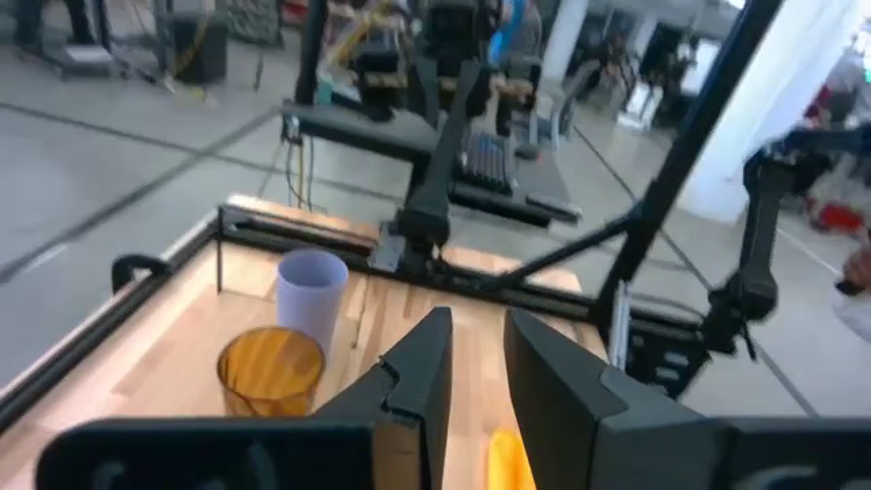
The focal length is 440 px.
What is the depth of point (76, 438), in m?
0.04
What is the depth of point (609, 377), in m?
0.07
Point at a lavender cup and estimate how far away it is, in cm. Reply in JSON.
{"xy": [313, 271], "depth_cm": 52.9}
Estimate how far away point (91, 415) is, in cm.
46.6
